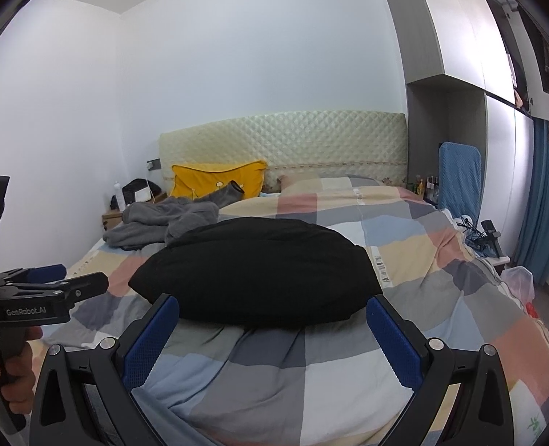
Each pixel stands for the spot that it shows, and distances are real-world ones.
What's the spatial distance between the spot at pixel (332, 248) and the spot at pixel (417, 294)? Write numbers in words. twenty-five centimetres
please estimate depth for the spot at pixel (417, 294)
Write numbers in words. forty-four centimetres
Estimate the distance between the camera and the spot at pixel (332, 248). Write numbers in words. forty-six centimetres
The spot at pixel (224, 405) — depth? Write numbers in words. twenty-six centimetres
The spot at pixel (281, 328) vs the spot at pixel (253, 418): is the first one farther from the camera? yep
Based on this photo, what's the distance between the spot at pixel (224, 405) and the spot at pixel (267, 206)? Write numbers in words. eighty-six centimetres
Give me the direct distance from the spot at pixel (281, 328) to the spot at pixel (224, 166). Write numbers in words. one hundred seventeen centimetres
